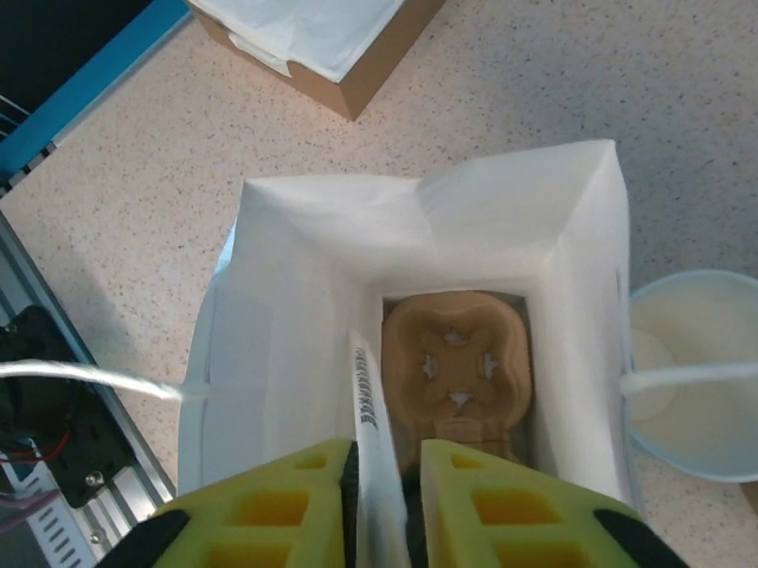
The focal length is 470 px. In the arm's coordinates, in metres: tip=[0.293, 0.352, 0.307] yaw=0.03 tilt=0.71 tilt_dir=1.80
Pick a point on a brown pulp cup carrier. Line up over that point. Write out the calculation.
Brown pulp cup carrier: at (461, 361)
Where the gripper would land: (448, 415)
Gap right in the image: about 0.012 m
Gap up in the image: about 0.042 m
Image right, in the arm's axes = (cos(yaw), sin(yaw)) = (cos(0.03), sin(0.03)) = (1.000, 0.030)
Image up, in the arm's axes = (-sin(yaw), cos(yaw)) = (-0.030, 1.000)
Move = gap right * image right + gap up * image up = 0.012 * (1.000, 0.030) + 0.042 * (-0.030, 1.000) = (0.011, 0.042) m
Target = tip + move = (0.293, 0.352) + (0.011, 0.042) = (0.304, 0.394) m
Distance to move = sqrt(0.011^2 + 0.042^2) = 0.043 m
Already lined up (within 0.02 m)? 0.043 >= 0.02, so no
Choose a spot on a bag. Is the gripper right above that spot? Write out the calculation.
Bag: at (297, 272)
Where the gripper would land: (448, 415)
Gap right in the image: about -0.052 m
Gap up in the image: about 0.066 m
Image right, in the arm's axes = (cos(yaw), sin(yaw)) = (cos(0.03), sin(0.03)) = (1.000, 0.030)
Image up, in the arm's axes = (-sin(yaw), cos(yaw)) = (-0.030, 1.000)
Move = gap right * image right + gap up * image up = -0.052 * (1.000, 0.030) + 0.066 * (-0.030, 1.000) = (-0.054, 0.064) m
Target = tip + move = (0.293, 0.352) + (-0.054, 0.064) = (0.239, 0.416) m
Distance to move = sqrt((-0.054)^2 + 0.064^2) = 0.084 m
Lined up (within 0.02 m)? 0.084 >= 0.02, so no
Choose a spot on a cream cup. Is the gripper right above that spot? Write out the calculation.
Cream cup: at (717, 424)
Where the gripper would land: (448, 415)
Gap right in the image: about 0.135 m
Gap up in the image: about -0.002 m
Image right, in the arm's axes = (cos(yaw), sin(yaw)) = (cos(0.03), sin(0.03)) = (1.000, 0.030)
Image up, in the arm's axes = (-sin(yaw), cos(yaw)) = (-0.030, 1.000)
Move = gap right * image right + gap up * image up = 0.135 * (1.000, 0.030) + (-0.002) * (-0.030, 1.000) = (0.135, 0.002) m
Target = tip + move = (0.293, 0.352) + (0.135, 0.002) = (0.428, 0.354) m
Distance to move = sqrt(0.135^2 + 0.002^2) = 0.135 m
Lined up (within 0.02 m)? 0.135 >= 0.02, so no
